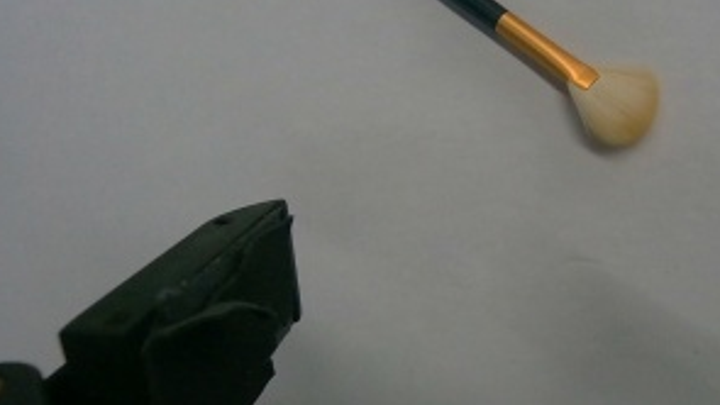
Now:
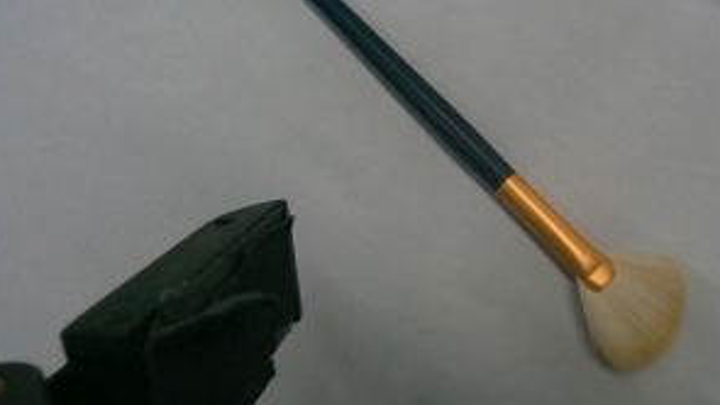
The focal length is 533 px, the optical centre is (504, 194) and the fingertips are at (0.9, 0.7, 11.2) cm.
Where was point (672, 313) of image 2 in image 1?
[649, 100]
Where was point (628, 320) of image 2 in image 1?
[612, 104]
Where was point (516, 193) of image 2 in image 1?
[511, 25]
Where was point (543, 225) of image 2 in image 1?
[535, 47]
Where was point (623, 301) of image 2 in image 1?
[607, 92]
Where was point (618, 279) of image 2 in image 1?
[601, 79]
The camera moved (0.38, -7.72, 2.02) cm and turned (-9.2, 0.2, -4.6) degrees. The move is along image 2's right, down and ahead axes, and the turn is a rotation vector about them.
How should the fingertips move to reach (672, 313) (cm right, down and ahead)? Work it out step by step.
In image 1: (649, 100)
Lens distortion: small
Without the rotation = (649, 100) rotated by (9.2, -0.2, 4.6) degrees = (664, 21)
Shift in y = 21 - 313 = -292 px
Pixels from centre = 21 - 194 = -173 px
Depth = (focal length * move down - pixels from centre * move ahead) / shift = (533 * (-7.72) - (-173) * 2.02) / (-292) = (-4114.76 - (-349.46)) / (-292) = -3765.3 / (-292) = 12.9 cm
Right of the camera = (x - centre x) * depth / focal length = (672 - 504) * 12.9 / 533 = 4.1 cm
Down from the camera = (y - centre y) * depth / focal length = (313 - 194) * 12.9 / 533 = 2.9 cm
From the fingertips = (right, down, depth) - fingertips = (4.1, 2.9, 12.9) - (0.9, 0.7, 11.2) = (3.2, 2.2, 1.7) cm
Between the fingers? no
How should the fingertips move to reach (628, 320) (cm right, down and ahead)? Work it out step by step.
In image 1: (612, 104)
Lens distortion: small
Without the rotation = (612, 104) rotated by (9.2, -0.2, 4.6) degrees = (625, 22)
Shift in y = 22 - 320 = -298 px
Pixels from centre = 22 - 194 = -172 px
Depth = (focal length * move down - pixels from centre * move ahead) / shift = (533 * (-7.72) - (-172) * 2.02) / (-298) = (-4114.76 - (-347.44)) / (-298) = -3767.32 / (-298) = 12.6 cm
Right of the camera = (x - centre x) * depth / focal length = (628 - 504) * 12.6 / 533 = 2.9 cm
Down from the camera = (y - centre y) * depth / focal length = (320 - 194) * 12.6 / 533 = 3.0 cm
From the fingertips = (right, down, depth) - fingertips = (2.9, 3.0, 12.6) - (0.9, 0.7, 11.2) = (2.0, 2.3, 1.4) cm
Between the fingers? no
